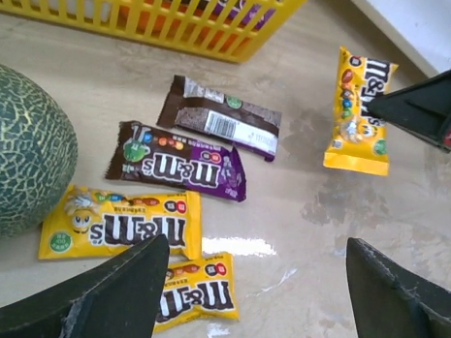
> Lateral shift needed to align the end effector with the brown packet at (198, 108)? Roughly is fine. Answer in a sentence.
Seen from the wrist camera, the brown packet at (198, 108) is offset from the fingertips by 7 cm left.
> Lateral shift needed to align the end effector with the purple packet at (152, 156)? Roughly is fine. Answer in a sentence.
Seen from the wrist camera, the purple packet at (152, 156) is offset from the fingertips by 10 cm left.
> Lateral shift needed to align the end effector with the yellow packet at (358, 147)? Roughly is fine. Answer in a sentence.
Seen from the wrist camera, the yellow packet at (358, 147) is offset from the fingertips by 9 cm right.
> Lateral shift needed to align the end effector with the green melon-like ball? Roughly is fine. Answer in a sentence.
Seen from the wrist camera, the green melon-like ball is offset from the fingertips by 14 cm left.
